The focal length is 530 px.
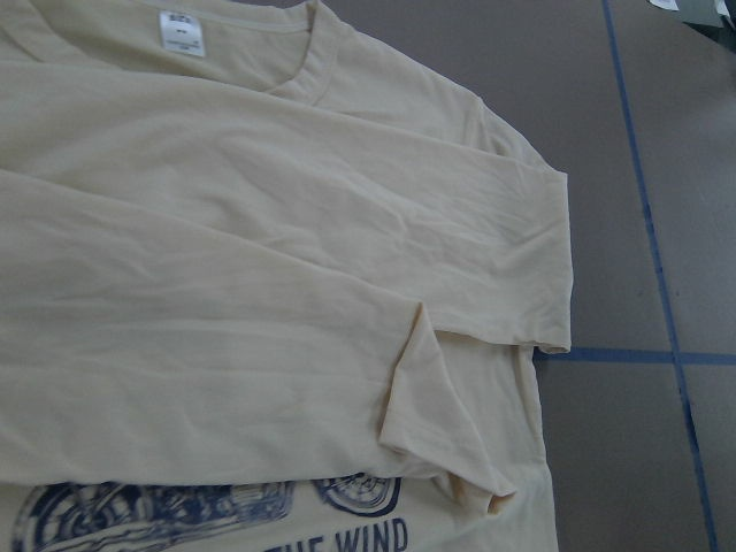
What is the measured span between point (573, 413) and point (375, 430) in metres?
0.162

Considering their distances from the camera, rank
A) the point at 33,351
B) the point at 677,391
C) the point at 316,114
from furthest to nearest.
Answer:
the point at 677,391, the point at 316,114, the point at 33,351

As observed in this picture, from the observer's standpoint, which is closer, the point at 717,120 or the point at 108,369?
the point at 108,369

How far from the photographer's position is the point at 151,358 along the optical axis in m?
0.230

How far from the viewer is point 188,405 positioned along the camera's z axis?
232mm

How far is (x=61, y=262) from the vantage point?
22.0cm

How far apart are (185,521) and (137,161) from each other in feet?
0.533

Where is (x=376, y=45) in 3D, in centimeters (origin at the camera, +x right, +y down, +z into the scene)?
(0.5, -15.5, 35.5)

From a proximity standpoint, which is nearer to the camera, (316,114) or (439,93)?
(316,114)

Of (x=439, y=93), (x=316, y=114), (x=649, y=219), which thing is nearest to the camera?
(x=316, y=114)

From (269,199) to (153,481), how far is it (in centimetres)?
14.5

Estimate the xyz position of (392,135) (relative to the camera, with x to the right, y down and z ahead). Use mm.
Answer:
(15, -92, 340)

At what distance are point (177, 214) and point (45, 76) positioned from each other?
8.4 cm

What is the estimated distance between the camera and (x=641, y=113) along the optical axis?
0.519 metres

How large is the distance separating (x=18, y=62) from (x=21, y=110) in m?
0.024

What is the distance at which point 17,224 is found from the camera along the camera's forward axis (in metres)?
0.215

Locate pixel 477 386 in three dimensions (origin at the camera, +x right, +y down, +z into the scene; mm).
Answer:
(66, 65, 324)

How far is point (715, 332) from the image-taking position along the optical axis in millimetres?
487

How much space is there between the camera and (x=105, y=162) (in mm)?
244

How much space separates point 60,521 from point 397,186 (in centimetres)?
23.8

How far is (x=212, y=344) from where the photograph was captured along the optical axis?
0.804ft

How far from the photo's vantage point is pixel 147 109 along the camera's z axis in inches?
10.30

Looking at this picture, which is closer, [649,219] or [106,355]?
[106,355]
